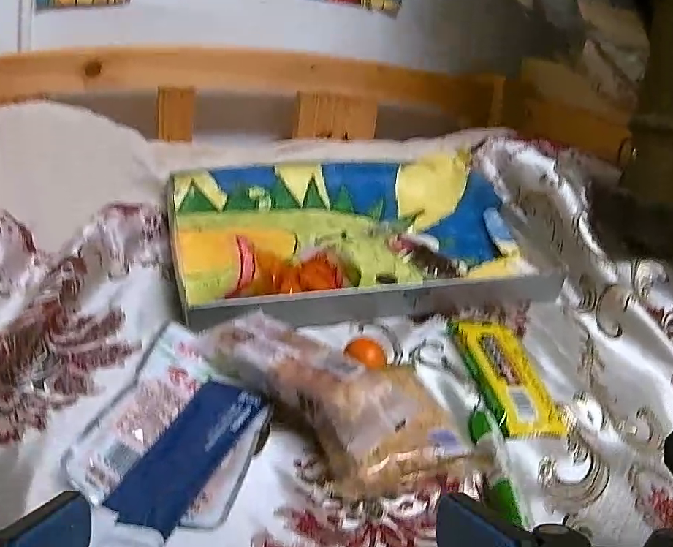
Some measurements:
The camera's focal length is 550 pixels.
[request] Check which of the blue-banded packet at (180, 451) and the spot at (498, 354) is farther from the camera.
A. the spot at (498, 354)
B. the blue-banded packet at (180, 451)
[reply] A.
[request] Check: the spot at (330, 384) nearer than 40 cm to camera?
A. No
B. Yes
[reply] B.
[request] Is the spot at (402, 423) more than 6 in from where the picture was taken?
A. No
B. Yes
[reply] B.
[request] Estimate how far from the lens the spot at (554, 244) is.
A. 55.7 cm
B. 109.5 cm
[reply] A.
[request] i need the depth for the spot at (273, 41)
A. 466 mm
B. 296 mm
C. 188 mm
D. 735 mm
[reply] D.
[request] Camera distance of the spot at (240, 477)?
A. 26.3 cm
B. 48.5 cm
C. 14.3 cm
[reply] A.
